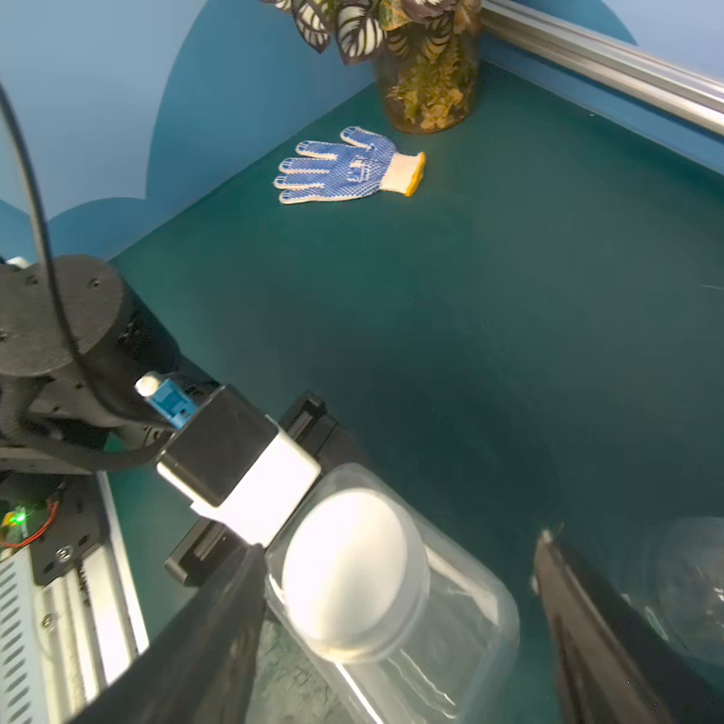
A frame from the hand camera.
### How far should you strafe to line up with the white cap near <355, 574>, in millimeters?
Roughly 11 millimeters to the left for the white cap near <355, 574>.

